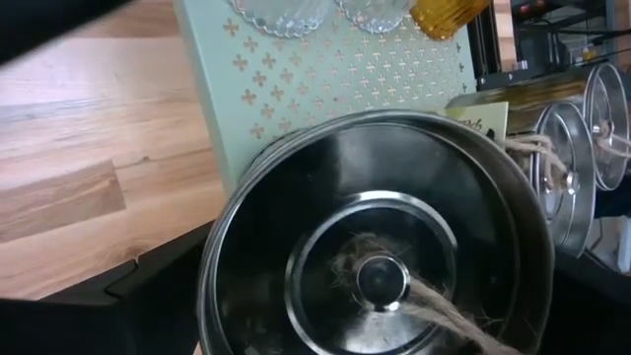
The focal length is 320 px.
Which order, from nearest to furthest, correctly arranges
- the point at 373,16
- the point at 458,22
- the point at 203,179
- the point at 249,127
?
the point at 249,127 → the point at 373,16 → the point at 458,22 → the point at 203,179

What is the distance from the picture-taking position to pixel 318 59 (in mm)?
192

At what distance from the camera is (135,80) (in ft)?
0.857

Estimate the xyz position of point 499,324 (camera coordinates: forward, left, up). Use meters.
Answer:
(0.086, -0.049, -0.039)

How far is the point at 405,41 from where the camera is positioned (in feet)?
0.777

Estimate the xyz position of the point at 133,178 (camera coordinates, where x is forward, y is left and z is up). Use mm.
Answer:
(261, 152, 1)

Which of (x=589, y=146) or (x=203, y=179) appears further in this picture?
(x=203, y=179)

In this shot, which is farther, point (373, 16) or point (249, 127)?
point (373, 16)

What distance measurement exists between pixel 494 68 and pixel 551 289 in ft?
1.978

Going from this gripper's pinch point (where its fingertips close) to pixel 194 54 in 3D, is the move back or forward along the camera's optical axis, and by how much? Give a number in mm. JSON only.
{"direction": "forward", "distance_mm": 43}

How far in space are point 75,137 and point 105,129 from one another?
2.0 cm

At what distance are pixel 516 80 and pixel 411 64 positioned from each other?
0.431m

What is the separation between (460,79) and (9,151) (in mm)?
348

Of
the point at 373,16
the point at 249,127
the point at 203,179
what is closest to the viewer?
the point at 249,127

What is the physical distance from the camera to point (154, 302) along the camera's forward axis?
0.067 m

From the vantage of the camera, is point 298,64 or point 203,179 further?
point 203,179

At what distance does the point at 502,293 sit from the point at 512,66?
67.6 cm

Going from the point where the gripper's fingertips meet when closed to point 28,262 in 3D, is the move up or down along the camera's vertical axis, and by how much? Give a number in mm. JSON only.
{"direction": "down", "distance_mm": 39}

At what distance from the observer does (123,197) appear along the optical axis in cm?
25.7

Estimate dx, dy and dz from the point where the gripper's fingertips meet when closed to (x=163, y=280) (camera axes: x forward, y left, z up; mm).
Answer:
(-40, 44, -3)

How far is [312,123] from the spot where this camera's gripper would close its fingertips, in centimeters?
9.5

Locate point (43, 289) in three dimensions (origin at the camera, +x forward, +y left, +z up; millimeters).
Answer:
(227, 197, -78)

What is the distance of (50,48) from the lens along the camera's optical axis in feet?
0.747

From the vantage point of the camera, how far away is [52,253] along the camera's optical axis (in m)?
0.229

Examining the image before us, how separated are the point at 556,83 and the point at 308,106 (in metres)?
0.158

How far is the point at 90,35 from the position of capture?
0.242 metres

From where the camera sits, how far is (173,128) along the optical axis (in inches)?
11.02
